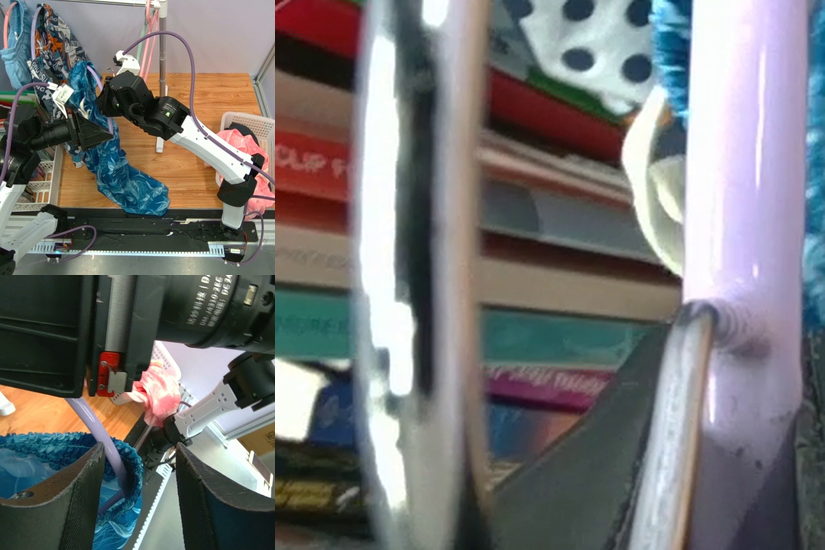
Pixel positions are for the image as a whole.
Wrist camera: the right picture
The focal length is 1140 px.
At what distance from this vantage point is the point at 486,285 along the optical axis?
0.439 metres

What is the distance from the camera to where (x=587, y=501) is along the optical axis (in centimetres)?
9.1

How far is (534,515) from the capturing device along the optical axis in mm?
89

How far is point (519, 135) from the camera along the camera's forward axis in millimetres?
438

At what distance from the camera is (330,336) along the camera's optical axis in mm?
393

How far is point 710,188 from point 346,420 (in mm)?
380

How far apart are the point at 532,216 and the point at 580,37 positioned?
0.111 meters

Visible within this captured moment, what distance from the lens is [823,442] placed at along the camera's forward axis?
0.102 m

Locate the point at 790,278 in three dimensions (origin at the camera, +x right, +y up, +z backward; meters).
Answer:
(0.024, 0.000, -0.110)

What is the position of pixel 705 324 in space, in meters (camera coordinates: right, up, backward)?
(0.015, -0.005, -0.108)

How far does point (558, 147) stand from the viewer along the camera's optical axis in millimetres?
452

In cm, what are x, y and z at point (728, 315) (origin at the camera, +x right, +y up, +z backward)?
(1.7, -0.4, -10.8)

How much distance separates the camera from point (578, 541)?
8.3 cm

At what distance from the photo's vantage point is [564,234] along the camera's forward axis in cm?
44.8
